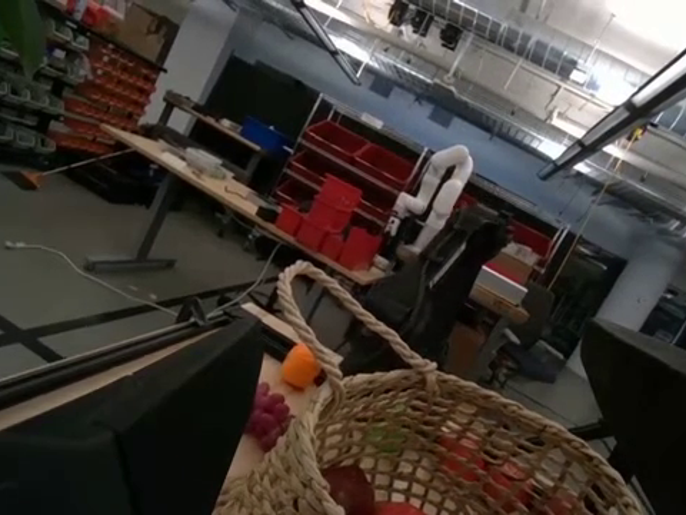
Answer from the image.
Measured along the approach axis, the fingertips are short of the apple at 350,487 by 22.5 centimeters.
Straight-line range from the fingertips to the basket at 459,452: 38.5 centimeters.
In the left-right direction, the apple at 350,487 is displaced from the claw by 4.4 centimeters to the left.
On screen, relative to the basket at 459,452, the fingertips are higher.
